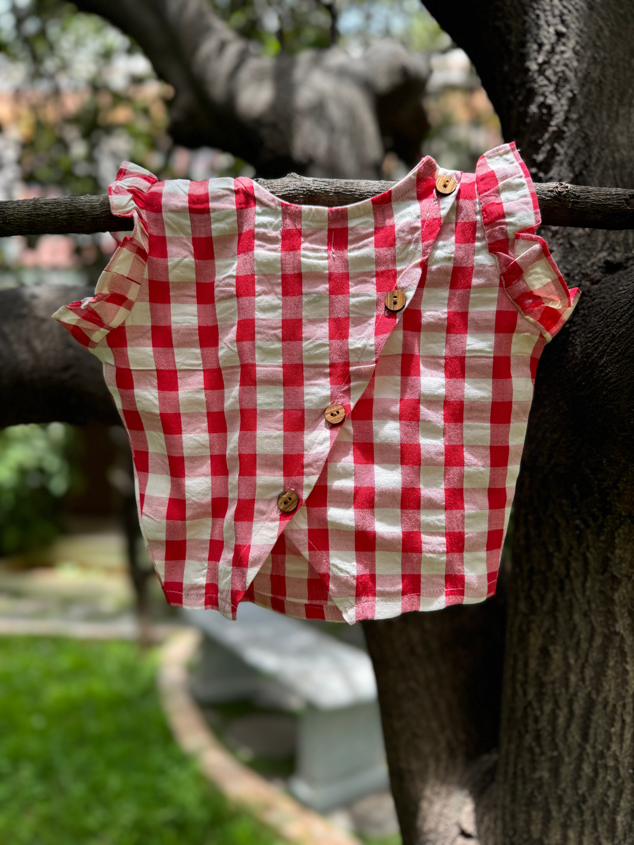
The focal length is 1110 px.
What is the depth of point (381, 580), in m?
0.730
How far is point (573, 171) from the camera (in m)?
0.858
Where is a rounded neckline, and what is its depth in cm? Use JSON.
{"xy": [391, 191], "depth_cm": 71.0}
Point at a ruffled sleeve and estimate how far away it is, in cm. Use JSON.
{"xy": [522, 240], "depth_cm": 69.4}
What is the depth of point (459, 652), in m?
0.968
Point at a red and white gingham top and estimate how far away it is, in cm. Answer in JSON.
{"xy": [317, 342], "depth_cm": 71.8}
